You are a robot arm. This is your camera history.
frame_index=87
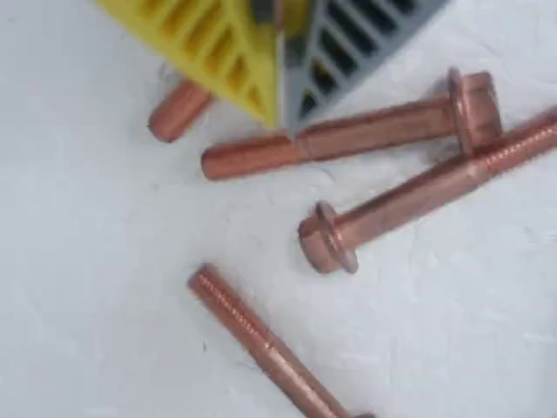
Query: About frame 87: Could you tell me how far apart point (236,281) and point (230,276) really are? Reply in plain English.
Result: Straight line: 0.4 centimetres.
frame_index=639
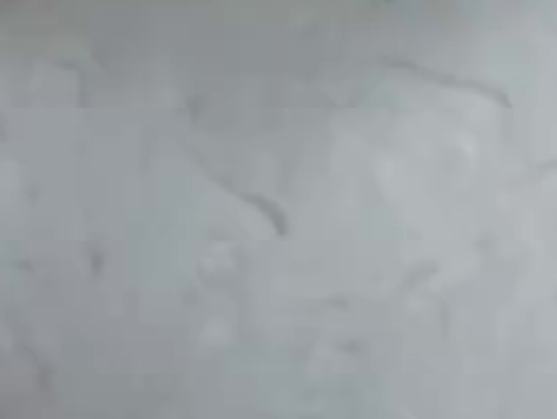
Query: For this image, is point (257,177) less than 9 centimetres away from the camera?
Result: no
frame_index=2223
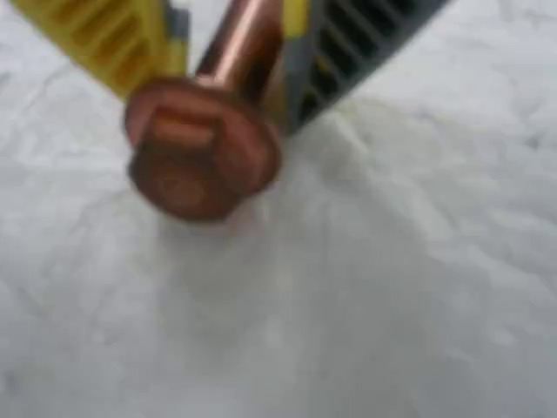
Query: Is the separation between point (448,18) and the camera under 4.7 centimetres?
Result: no
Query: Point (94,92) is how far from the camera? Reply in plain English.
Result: Roughly 12.2 centimetres.
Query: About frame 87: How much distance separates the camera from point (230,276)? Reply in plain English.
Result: Estimated at 17.6 centimetres.
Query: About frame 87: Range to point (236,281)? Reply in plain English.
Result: Approximately 17.6 centimetres.
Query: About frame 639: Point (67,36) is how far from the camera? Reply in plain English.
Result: I'd estimate 14.0 centimetres.
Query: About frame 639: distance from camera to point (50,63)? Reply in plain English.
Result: About 14.0 centimetres.
